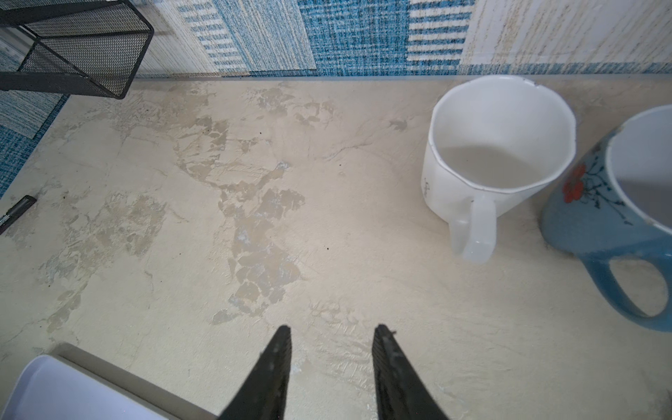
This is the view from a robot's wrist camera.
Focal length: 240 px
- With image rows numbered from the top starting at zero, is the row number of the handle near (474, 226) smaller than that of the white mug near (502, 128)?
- No.
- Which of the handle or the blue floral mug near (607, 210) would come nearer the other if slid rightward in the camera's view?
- The handle.
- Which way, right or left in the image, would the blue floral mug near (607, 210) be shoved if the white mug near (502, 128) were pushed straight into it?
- Right.
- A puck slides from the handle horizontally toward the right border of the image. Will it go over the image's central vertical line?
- No.
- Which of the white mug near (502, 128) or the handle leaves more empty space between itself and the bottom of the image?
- The white mug.
